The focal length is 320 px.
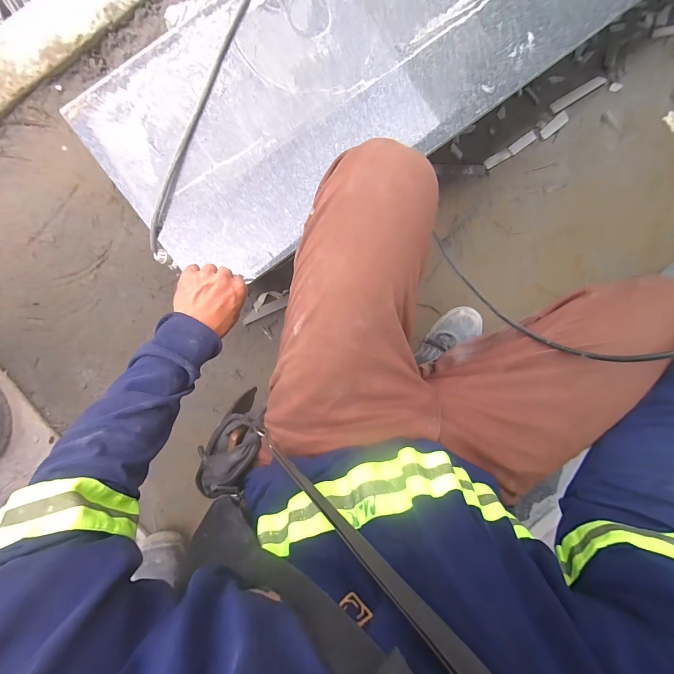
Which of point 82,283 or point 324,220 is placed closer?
point 324,220

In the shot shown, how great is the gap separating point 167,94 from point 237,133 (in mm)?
121

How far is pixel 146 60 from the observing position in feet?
1.64

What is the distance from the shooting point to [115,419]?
0.33m

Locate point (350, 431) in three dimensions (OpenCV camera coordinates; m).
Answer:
(0.016, 0.110, 0.365)

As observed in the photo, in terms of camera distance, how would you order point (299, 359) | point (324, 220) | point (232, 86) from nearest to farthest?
point (324, 220), point (299, 359), point (232, 86)

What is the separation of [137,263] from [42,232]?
0.22m

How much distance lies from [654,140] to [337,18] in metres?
0.81

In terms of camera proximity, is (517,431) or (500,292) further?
(500,292)

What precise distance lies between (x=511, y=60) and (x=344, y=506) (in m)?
0.74

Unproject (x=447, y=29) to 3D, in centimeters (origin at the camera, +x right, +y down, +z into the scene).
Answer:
(18.4, -51.3, 52.6)

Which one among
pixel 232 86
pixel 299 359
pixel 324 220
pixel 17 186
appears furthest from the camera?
pixel 17 186

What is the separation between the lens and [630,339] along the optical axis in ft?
1.12

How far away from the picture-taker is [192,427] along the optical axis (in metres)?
0.74

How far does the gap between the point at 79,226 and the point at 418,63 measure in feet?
2.52

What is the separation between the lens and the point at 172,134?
1.675 feet

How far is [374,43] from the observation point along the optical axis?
1.706 feet

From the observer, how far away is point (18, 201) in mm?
701

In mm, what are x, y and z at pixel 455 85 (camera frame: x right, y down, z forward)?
(201, -427, 536)

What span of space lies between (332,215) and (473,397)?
271 mm

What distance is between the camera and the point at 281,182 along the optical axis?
52.9 cm

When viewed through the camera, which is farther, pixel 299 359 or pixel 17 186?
pixel 17 186

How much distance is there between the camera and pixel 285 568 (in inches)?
10.56
